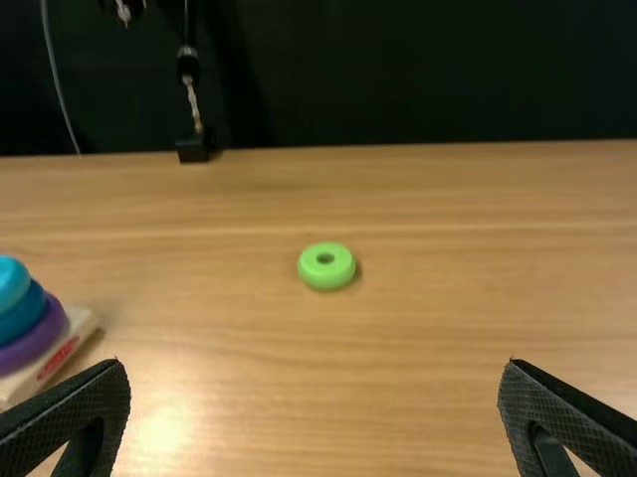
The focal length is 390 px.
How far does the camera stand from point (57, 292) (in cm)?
36.6

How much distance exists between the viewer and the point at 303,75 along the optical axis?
683 millimetres

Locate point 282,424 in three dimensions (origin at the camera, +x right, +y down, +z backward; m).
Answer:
(-0.019, 0.120, -0.249)

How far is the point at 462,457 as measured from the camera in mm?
227

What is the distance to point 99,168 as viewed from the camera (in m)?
0.604

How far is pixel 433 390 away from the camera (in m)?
0.264

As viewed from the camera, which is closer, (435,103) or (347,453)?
(347,453)

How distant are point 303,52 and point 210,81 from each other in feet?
0.590

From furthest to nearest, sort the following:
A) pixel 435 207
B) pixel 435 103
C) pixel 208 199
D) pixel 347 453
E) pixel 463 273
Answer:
1. pixel 435 103
2. pixel 208 199
3. pixel 435 207
4. pixel 463 273
5. pixel 347 453

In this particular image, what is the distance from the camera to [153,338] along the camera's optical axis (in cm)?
31.4

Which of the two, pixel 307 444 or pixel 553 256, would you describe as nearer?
pixel 307 444

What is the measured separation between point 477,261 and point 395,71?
427 millimetres

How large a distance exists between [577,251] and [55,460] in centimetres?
46.2

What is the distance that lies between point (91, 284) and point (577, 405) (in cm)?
40.3

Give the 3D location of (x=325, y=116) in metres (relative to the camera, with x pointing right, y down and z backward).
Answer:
(0.026, -0.231, -0.719)

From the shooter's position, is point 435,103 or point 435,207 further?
point 435,103

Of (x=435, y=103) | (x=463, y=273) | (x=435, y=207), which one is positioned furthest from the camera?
(x=435, y=103)

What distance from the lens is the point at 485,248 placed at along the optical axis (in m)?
0.387

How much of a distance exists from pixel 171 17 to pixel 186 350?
60.3 cm

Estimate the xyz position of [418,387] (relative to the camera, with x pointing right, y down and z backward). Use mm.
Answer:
(73, 102, -266)

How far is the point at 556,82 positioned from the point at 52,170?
0.839 metres

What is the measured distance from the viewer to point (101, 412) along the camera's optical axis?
84 millimetres

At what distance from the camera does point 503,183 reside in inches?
19.58
